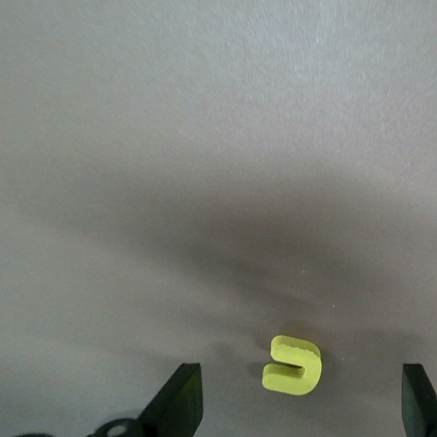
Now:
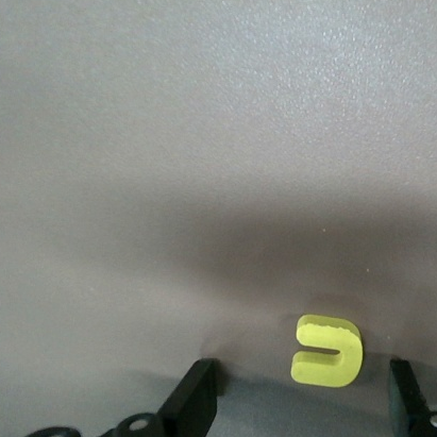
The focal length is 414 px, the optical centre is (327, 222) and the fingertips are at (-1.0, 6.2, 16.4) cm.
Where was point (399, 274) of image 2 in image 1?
[358, 312]
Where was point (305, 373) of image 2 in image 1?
[273, 382]
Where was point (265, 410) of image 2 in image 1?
[236, 408]
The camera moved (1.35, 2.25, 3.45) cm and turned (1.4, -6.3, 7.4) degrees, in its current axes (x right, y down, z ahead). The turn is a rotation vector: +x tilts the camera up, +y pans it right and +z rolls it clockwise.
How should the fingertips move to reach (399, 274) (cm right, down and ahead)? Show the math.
Match in image 1: (358, 312)
Lens distortion: small
Corrected for the turn = (358, 312) rotated by (-1.4, 6.3, -7.4) degrees = (417, 316)
Disparity in y = 316 - 274 = 42 px
Pixels from centre = 316 - 222 = 94 px
Depth = (focal length * move down - pixels from centre * move ahead) / disparity = (414 * 2.25 - 94 * 3.45) / 42 = (931.5 - 324.3) / 42 = 607.2 / 42 = 14.5 cm
Right of the camera = (x - centre x) * depth / focal length = (399 - 327) * 14.5 / 414 = 2.5 cm
Down from the camera = (y - centre y) * depth / focal length = (274 - 222) * 14.5 / 414 = 1.8 cm
Offset = (right, down, depth) - fingertips = (2.5, 1.8, 14.5) - (-1.0, 6.2, 16.4) = (3.5, -4.4, -1.9) cm
Between the fingers? no
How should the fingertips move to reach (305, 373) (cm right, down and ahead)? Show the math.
Match in image 1: (273, 382)
Lens distortion: small
Corrected for the turn = (273, 382) rotated by (-1.4, 6.3, -7.4) degrees = (340, 396)
Disparity in x = 340 - 305 = 35 px
Pixels from centre = 340 - 327 = 13 px
Depth = (focal length * move right - pixels from centre * move ahead) / disparity = (414 * 1.35 - 13 * 3.45) / 35 = (558.9 - 44.85) / 35 = 514.05 / 35 = 14.7 cm
Right of the camera = (x - centre x) * depth / focal length = (305 - 327) * 14.7 / 414 = -0.8 cm
Down from the camera = (y - centre y) * depth / focal length = (373 - 222) * 14.7 / 414 = 5.4 cm
Offset = (right, down, depth) - fingertips = (-0.8, 5.4, 14.7) - (-1.0, 6.2, 16.4) = (0.2, -0.8, -1.7) cm
Between the fingers? yes
